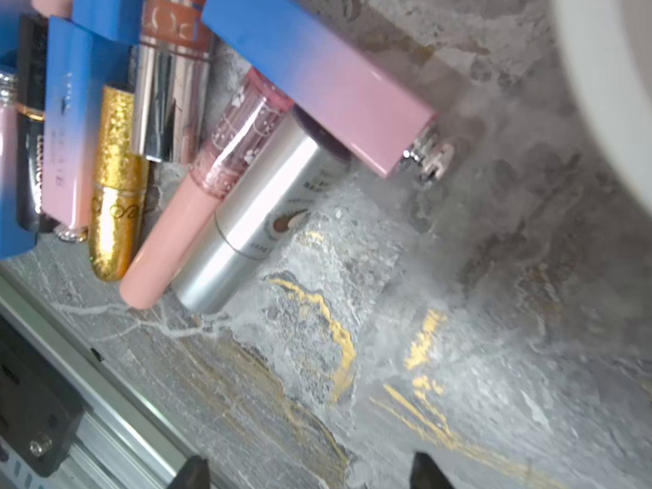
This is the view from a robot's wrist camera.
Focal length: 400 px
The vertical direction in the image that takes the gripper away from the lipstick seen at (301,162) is down.
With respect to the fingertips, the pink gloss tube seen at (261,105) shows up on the left side of the frame.
